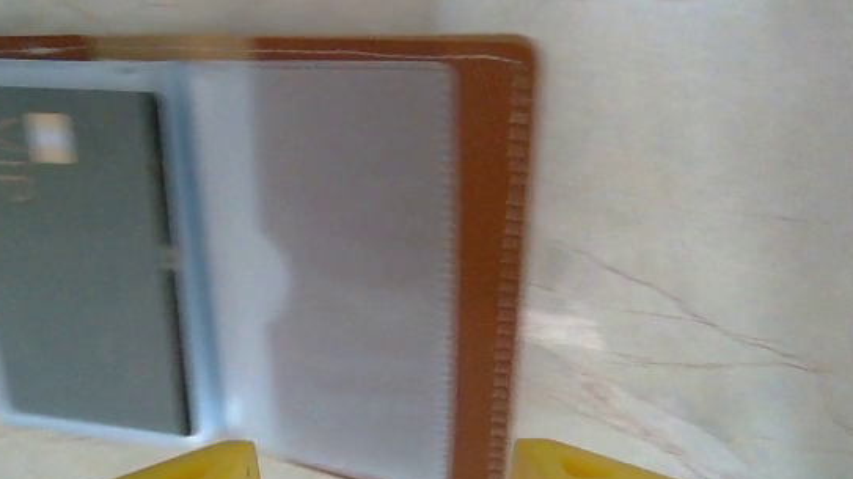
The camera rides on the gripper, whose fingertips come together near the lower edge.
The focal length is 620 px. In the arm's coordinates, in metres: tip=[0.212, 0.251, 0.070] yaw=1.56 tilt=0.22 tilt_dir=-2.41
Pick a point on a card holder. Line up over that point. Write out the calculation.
Card holder: at (297, 288)
Going straight down, the gripper lands at: (416, 314)
Gap right in the picture ~ -0.027 m
Gap up in the picture ~ 0.008 m
Picture right, in the arm's axes = (cos(yaw), sin(yaw)) = (cos(1.56), sin(1.56)) = (0.011, 1.000)
Picture up, in the arm's axes = (-sin(yaw), cos(yaw)) = (-1.000, 0.011)
Move = gap right * picture right + gap up * picture up = -0.027 * (0.011, 1.000) + 0.008 * (-1.000, 0.011) = (-0.008, -0.027) m
New position = tip + move = (0.212, 0.251) + (-0.008, -0.027) = (0.204, 0.224) m
Distance to move = sqrt((-0.008)**2 + (-0.027)**2) = 0.028 m
Lined up to begin with (within 0.02 m)? 0.028 >= 0.02, so no
